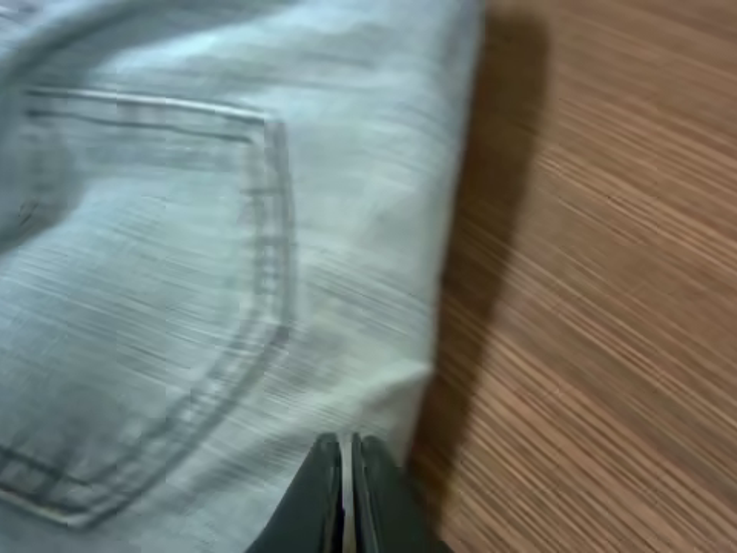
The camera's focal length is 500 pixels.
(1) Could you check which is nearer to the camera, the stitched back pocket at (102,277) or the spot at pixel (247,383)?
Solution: Should be the spot at pixel (247,383).
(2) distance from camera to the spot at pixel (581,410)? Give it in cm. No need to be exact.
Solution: I'd say 14 centimeters.
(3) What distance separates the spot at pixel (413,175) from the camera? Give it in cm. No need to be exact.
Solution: 17 centimeters from the camera.
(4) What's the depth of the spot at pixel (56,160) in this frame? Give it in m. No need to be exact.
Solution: It's roughly 0.21 meters from the lens.
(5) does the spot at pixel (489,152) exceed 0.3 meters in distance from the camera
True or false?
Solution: false
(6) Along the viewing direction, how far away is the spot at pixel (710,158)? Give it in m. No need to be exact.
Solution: Roughly 0.16 meters.
